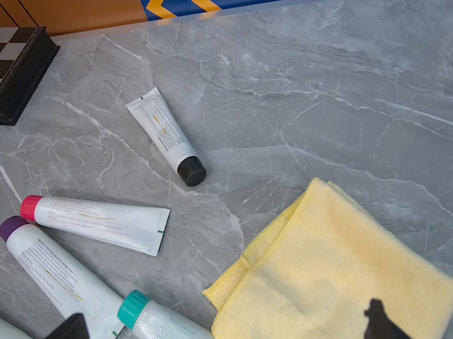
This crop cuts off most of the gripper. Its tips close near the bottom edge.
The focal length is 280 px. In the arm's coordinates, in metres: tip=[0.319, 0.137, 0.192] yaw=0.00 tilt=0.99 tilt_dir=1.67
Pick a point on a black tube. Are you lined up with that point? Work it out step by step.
Black tube: at (166, 131)
Where the gripper would land if it went straight down: (256, 335)
Error right in the image: about -0.100 m
Error up in the image: about 0.201 m
Image right, in the arm's axes = (cos(yaw), sin(yaw)) = (cos(0.00), sin(0.00)) = (1.000, 0.000)
Image up, in the arm's axes = (-sin(yaw), cos(yaw)) = (0.000, 1.000)
Move = error right * image right + error up * image up = -0.100 * (1.000, 0.000) + 0.201 * (0.000, 1.000) = (-0.100, 0.201) m
Target = tip + move = (0.319, 0.137) + (-0.100, 0.201) = (0.219, 0.338) m
Distance to move = sqrt((-0.100)^2 + 0.201^2) = 0.225 m
Lined up (within 0.02 m)? 0.225 >= 0.02, so no
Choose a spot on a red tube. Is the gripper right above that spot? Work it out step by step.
Red tube: at (103, 223)
Where the gripper would land if it went straight down: (256, 335)
Error right in the image: about -0.160 m
Error up in the image: about 0.098 m
Image right, in the arm's axes = (cos(yaw), sin(yaw)) = (cos(0.00), sin(0.00)) = (1.000, 0.000)
Image up, in the arm's axes = (-sin(yaw), cos(yaw)) = (0.000, 1.000)
Move = error right * image right + error up * image up = -0.160 * (1.000, 0.000) + 0.098 * (0.000, 1.000) = (-0.160, 0.098) m
Target = tip + move = (0.319, 0.137) + (-0.160, 0.098) = (0.159, 0.235) m
Distance to move = sqrt((-0.160)^2 + 0.098^2) = 0.188 m
Lined up (within 0.02 m)? 0.188 >= 0.02, so no
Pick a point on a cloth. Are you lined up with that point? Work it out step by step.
Cloth: at (333, 269)
Where the gripper would land if it went straight down: (256, 335)
Error right in the image: about 0.072 m
Error up in the image: about 0.051 m
Image right, in the arm's axes = (cos(yaw), sin(yaw)) = (cos(0.00), sin(0.00)) = (1.000, 0.000)
Image up, in the arm's axes = (-sin(yaw), cos(yaw)) = (0.000, 1.000)
Move = error right * image right + error up * image up = 0.072 * (1.000, 0.000) + 0.051 * (0.000, 1.000) = (0.072, 0.051) m
Target = tip + move = (0.319, 0.137) + (0.072, 0.051) = (0.391, 0.188) m
Distance to move = sqrt(0.072^2 + 0.051^2) = 0.088 m
Lined up (within 0.02 m)? 0.088 >= 0.02, so no
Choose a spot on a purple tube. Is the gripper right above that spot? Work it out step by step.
Purple tube: at (60, 274)
Where the gripper would land if it went straight down: (256, 335)
Error right in the image: about -0.194 m
Error up in the image: about 0.049 m
Image right, in the arm's axes = (cos(yaw), sin(yaw)) = (cos(0.00), sin(0.00)) = (1.000, 0.000)
Image up, in the arm's axes = (-sin(yaw), cos(yaw)) = (0.000, 1.000)
Move = error right * image right + error up * image up = -0.194 * (1.000, 0.000) + 0.049 * (0.000, 1.000) = (-0.194, 0.049) m
Target = tip + move = (0.319, 0.137) + (-0.194, 0.049) = (0.125, 0.186) m
Distance to move = sqrt((-0.194)^2 + 0.049^2) = 0.200 m
Lined up (within 0.02 m)? 0.200 >= 0.02, so no
